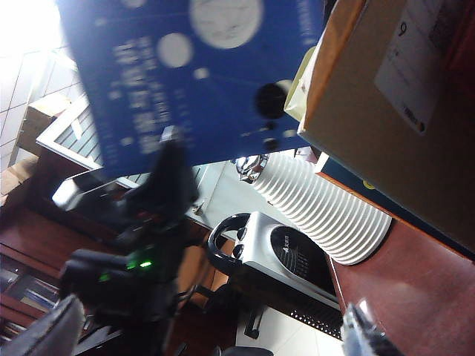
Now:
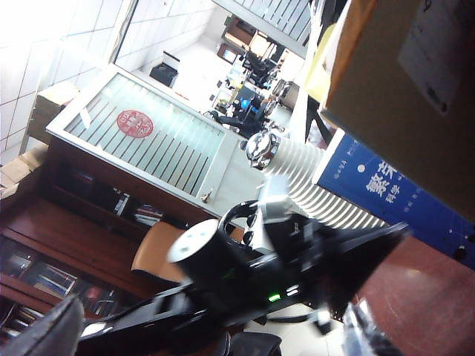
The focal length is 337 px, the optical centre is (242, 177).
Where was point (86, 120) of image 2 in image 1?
[77, 131]
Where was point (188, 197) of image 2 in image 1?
hidden
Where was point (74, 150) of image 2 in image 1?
[64, 162]
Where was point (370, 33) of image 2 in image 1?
[347, 58]
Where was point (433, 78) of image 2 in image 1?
[409, 100]
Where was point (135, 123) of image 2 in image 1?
hidden
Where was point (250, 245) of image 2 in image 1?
[240, 258]
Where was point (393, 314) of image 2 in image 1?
[382, 329]
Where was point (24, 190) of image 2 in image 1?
[12, 203]
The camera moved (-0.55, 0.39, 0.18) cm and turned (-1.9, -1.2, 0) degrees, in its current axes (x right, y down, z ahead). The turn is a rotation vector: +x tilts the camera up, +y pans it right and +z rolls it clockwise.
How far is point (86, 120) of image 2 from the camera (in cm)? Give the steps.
Match in image 1: (77, 131)
Lens distortion: small
With the camera's turn undone = (77, 131) rotated by (1.9, 1.2, 0) degrees = (85, 120)
Parallax in x = 85 - 86 = -1 px, too small to triangulate
Estimated depth: about 224.1 cm
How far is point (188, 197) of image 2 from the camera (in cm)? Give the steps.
Match in image 1: hidden, so can't triangulate
Estimated depth: about 247.5 cm
